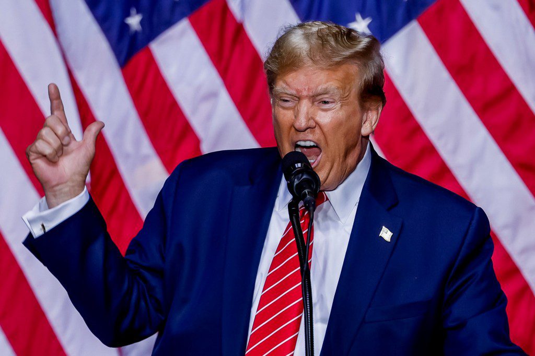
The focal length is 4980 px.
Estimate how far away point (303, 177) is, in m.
6.973
